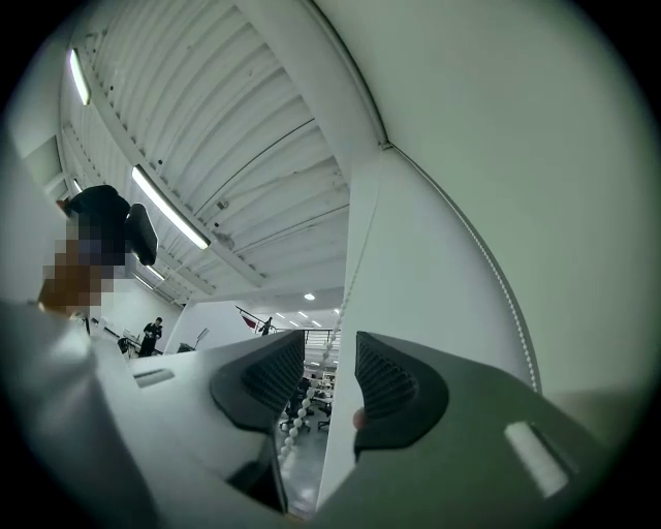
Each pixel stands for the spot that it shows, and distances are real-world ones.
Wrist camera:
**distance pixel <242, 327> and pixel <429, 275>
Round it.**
223 inches

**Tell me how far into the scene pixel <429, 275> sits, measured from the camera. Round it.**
7 inches, roughly.

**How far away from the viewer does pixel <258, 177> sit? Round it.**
Looks like 45 inches.

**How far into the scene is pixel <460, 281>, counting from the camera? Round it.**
Approximately 6 inches.

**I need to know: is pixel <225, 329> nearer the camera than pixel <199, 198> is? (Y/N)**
N

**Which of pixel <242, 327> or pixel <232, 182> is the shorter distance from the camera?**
I'd say pixel <232, 182>.

